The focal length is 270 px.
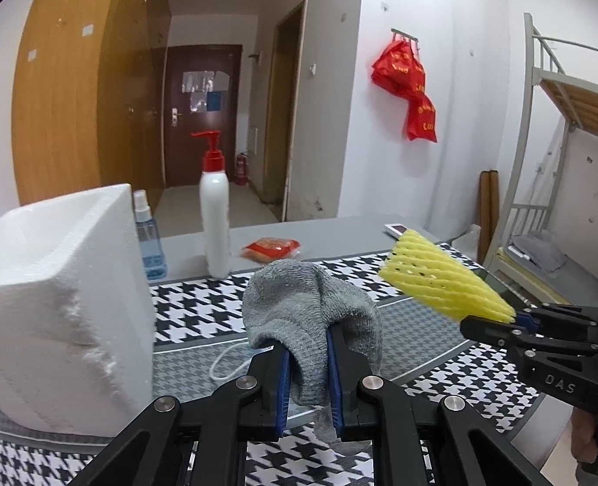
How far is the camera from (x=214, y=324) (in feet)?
0.947

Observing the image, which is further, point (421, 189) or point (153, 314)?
point (421, 189)

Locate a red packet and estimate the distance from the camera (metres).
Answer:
(269, 249), 0.411 metres

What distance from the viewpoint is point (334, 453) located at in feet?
0.532

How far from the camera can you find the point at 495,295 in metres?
0.160

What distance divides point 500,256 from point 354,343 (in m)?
1.529

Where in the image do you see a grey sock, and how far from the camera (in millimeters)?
(312, 307), 108 millimeters

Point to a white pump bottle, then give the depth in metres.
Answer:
[215,219], 0.330 metres

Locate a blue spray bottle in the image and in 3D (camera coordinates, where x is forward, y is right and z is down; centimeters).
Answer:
[148, 241], at (33.8, -21.2, -0.5)

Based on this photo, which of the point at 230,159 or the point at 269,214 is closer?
the point at 269,214

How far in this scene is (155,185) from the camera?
273.4 centimetres

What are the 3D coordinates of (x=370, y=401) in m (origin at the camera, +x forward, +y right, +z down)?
(0.066, 0.020, 0.045)

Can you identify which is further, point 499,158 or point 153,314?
point 499,158

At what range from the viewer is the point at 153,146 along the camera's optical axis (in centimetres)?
259.8

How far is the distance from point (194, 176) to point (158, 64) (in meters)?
1.710

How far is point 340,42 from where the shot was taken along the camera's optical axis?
121.9 cm

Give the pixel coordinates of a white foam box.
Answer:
[43, 302]

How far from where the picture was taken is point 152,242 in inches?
13.49

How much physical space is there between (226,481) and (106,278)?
162mm

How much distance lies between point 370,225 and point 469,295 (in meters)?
0.433

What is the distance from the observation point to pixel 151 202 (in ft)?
8.042

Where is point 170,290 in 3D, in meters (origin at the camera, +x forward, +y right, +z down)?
(0.335, -0.177, 0.062)
